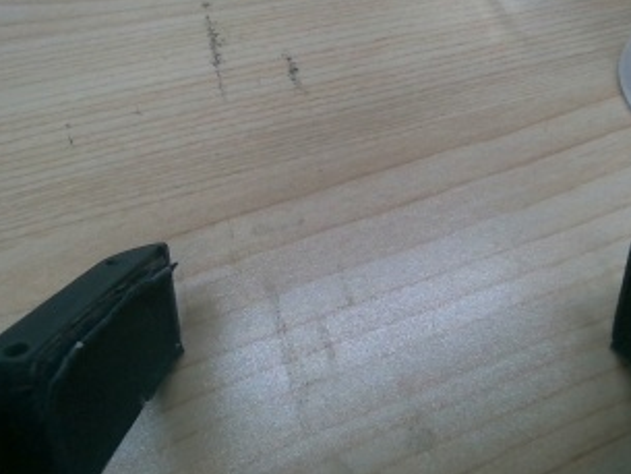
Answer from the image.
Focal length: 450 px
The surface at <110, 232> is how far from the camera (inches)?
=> 4.5 in
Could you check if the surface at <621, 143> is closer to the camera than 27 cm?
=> yes
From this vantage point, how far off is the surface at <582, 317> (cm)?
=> 9.6 cm
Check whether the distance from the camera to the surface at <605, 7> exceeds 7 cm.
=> yes
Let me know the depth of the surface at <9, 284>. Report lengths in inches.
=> 4.3 in
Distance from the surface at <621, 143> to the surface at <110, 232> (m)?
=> 0.135 m
